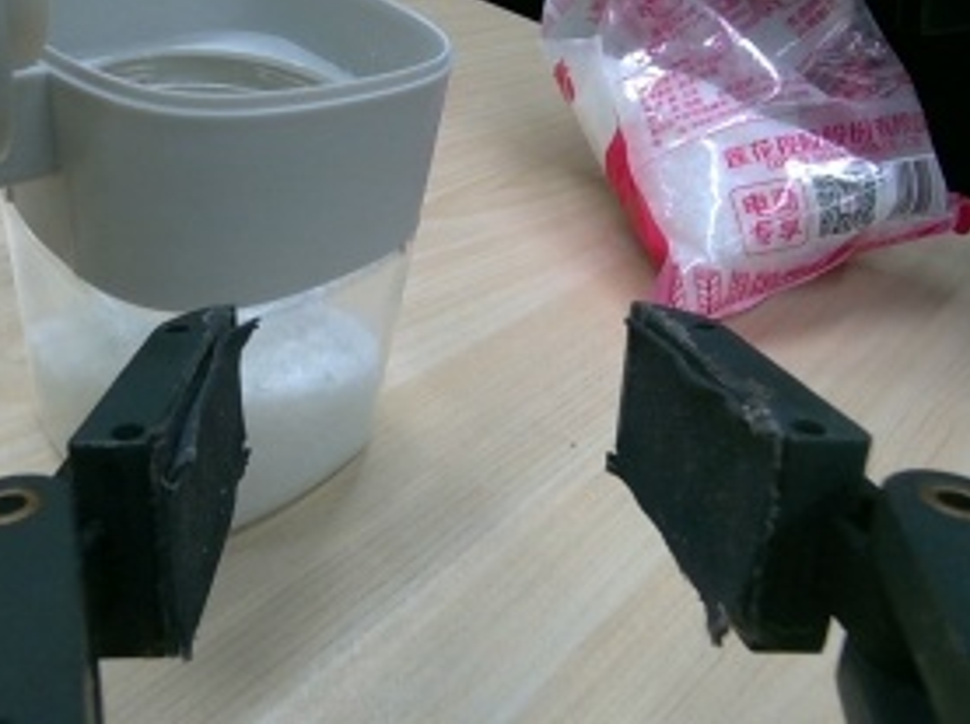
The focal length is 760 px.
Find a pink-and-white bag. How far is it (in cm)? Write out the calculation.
Pixel: (754, 110)
Edges: (594, 142), (870, 15)
Apparent size = √((870 − 594)² + (142 − 15)²) = 304 px
Physical size ≈ 11.3 cm
Depth = focal length × physical size / apparent size = 760 × 11.3 / 304 = 28.2 cm
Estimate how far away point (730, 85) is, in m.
0.287
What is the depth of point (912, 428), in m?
0.243
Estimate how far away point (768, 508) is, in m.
0.072
